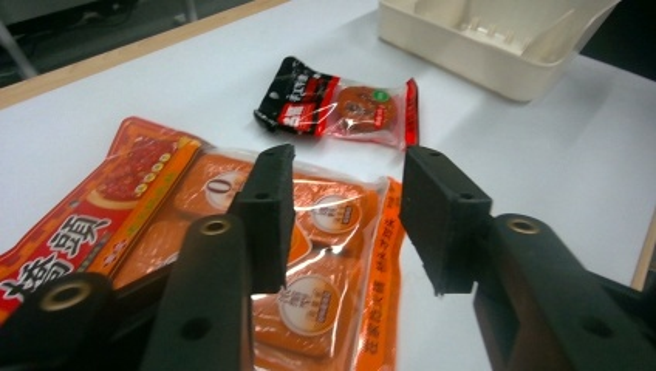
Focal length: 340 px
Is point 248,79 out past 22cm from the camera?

Yes

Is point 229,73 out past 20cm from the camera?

Yes

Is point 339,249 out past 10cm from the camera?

Yes

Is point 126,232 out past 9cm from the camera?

Yes

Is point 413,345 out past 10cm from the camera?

Yes

